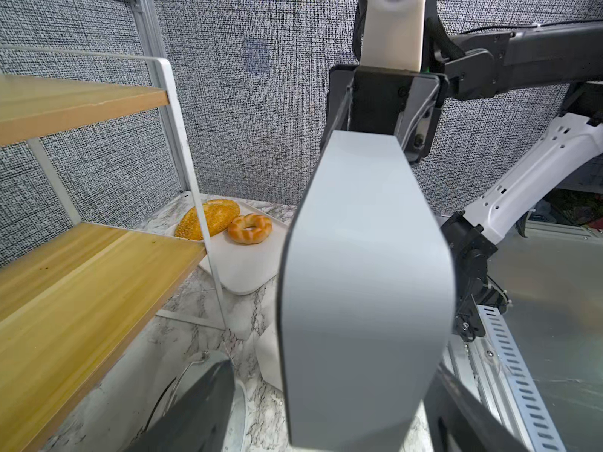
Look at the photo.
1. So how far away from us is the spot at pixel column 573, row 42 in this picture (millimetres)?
265 mm
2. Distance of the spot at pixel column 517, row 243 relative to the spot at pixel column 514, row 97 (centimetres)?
33.7 cm
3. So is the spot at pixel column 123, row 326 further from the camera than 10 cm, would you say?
Yes
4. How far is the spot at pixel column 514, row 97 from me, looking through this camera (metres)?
0.550 m
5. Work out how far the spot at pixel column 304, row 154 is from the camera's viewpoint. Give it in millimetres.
744 mm
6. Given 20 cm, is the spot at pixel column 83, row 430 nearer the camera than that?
No
